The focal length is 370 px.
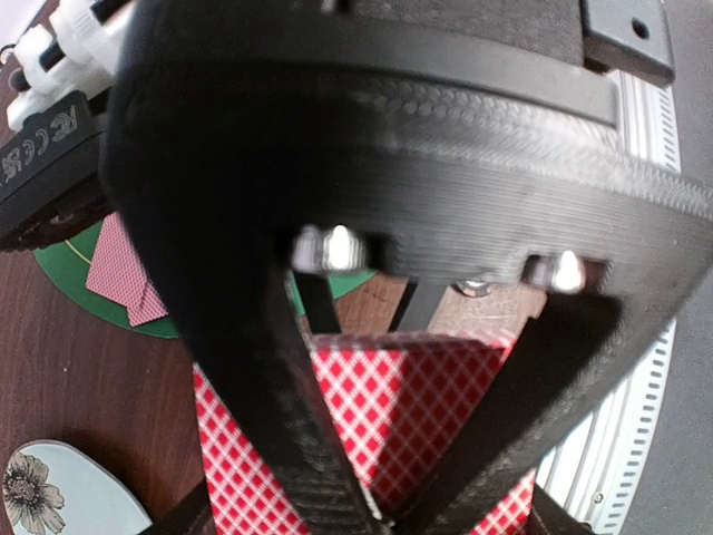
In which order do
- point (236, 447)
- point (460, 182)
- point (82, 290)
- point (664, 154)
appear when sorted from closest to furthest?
1. point (460, 182)
2. point (236, 447)
3. point (82, 290)
4. point (664, 154)

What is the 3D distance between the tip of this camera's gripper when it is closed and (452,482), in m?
0.043

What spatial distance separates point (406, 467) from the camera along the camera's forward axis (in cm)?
7.2

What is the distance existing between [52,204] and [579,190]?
0.333ft

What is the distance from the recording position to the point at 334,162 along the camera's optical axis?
0.101ft

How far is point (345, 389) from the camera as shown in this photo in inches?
2.77

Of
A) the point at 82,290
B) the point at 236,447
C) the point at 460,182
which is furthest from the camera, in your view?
the point at 82,290

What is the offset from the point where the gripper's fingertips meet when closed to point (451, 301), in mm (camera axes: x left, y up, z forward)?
(-63, 36, 180)

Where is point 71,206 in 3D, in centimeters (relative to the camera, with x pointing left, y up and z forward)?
(7.5, 1.9, 7.5)

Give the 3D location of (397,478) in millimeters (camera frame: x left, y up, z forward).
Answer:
(-7, -42, 72)

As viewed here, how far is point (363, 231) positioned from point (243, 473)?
0.054 meters

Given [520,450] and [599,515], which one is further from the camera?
[599,515]

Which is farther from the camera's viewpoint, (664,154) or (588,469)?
(664,154)

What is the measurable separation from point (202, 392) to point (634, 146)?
41.7cm

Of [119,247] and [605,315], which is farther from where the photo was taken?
[119,247]

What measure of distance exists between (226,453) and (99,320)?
27.0 cm

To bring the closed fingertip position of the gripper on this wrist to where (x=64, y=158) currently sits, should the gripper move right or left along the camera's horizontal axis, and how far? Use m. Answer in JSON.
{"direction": "left", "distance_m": 0.066}

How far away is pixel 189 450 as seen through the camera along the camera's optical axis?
247 mm

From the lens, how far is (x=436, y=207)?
0.032 meters

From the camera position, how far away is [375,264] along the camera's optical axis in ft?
0.118

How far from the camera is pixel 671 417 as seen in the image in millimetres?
272

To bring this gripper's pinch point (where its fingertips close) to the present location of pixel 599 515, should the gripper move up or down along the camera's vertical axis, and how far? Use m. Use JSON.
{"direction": "down", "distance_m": 0.170}

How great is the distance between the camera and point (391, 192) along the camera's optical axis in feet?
0.105

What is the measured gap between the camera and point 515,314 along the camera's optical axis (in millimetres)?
275

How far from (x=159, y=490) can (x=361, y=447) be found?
0.906 ft

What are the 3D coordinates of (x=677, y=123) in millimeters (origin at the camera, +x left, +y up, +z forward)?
(-370, 185, 311)

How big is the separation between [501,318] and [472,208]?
0.262 metres
